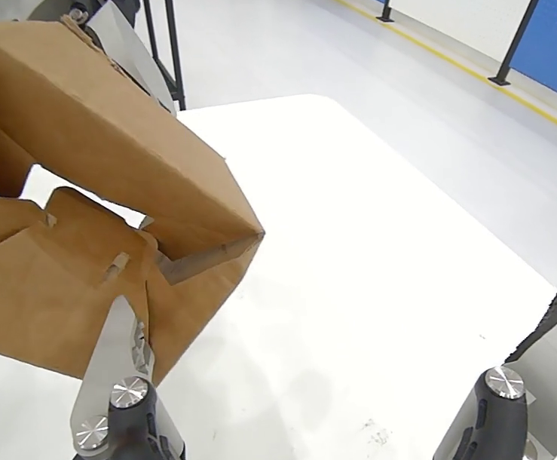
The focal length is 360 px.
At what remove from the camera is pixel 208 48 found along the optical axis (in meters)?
2.528

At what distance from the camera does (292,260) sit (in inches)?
16.86

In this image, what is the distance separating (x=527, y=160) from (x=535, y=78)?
970mm

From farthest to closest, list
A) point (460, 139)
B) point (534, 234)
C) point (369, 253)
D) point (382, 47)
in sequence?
point (382, 47) > point (460, 139) > point (534, 234) > point (369, 253)

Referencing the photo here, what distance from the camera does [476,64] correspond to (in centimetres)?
272.4

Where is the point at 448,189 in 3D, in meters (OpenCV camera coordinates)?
(0.746, -0.174, 1.610)

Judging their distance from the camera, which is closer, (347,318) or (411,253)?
(347,318)

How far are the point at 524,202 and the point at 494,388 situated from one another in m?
1.844

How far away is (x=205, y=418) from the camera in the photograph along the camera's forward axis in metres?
0.297

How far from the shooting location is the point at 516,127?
2.098m

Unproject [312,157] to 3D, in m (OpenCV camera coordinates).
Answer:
(0.043, -0.104, 0.583)

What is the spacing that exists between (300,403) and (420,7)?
3.481 meters

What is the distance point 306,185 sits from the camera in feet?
1.744

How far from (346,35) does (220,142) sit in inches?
108.61

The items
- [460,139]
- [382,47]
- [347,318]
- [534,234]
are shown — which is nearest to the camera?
[347,318]

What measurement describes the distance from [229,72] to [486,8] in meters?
1.890

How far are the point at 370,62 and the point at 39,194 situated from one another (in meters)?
2.531

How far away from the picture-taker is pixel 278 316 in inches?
14.65

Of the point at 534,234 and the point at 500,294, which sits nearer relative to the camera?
the point at 500,294

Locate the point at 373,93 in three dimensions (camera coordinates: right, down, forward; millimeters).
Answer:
(538, -801, 2248)

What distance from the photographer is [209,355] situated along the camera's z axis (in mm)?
339

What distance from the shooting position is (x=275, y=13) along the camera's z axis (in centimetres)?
318.8

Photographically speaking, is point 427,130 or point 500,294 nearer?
point 500,294
